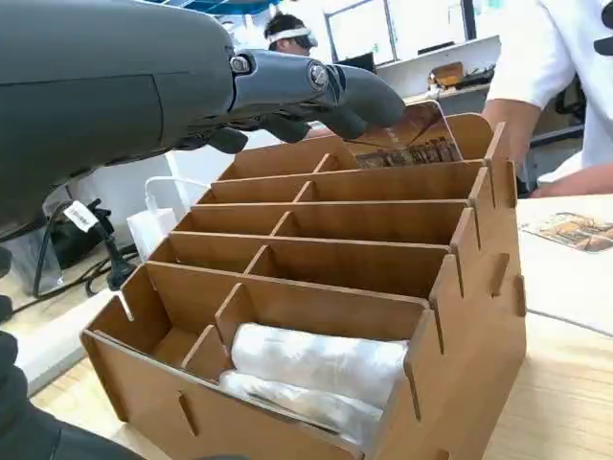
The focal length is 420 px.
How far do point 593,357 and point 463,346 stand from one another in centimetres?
11.5

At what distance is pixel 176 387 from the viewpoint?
0.587ft

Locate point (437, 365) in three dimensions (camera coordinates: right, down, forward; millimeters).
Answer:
(47, 49, 152)

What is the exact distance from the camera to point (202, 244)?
0.265 meters

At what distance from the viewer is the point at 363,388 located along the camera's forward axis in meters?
0.153

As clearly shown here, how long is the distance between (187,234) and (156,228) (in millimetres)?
171

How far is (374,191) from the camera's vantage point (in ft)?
0.737

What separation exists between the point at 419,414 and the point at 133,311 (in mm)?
194

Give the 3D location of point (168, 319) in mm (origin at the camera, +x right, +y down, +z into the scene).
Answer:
(-96, 62, 282)

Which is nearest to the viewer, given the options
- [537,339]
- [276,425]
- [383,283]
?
[276,425]

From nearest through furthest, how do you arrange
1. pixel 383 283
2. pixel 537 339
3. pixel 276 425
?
1. pixel 276 425
2. pixel 383 283
3. pixel 537 339

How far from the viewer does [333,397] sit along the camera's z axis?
16.0 centimetres

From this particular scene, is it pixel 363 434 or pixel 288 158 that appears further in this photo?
pixel 288 158

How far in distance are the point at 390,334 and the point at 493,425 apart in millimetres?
86

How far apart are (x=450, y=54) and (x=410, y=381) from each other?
9.051 ft

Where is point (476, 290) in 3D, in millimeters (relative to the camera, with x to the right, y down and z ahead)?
(71, 25, 177)

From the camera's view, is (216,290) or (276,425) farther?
(216,290)

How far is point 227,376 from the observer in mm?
196

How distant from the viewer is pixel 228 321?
0.204m

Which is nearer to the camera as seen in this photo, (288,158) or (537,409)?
(537,409)

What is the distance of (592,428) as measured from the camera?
0.190 metres

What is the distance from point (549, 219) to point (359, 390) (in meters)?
0.339

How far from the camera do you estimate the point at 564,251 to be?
0.347 metres
